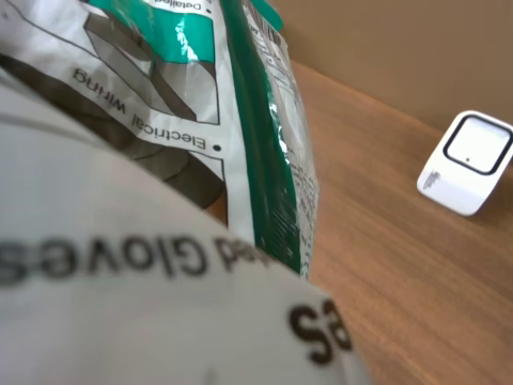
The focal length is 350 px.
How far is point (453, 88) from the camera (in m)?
0.550
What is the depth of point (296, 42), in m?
0.712
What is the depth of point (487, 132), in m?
0.479
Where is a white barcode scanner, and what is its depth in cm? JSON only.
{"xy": [476, 149], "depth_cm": 47.2}
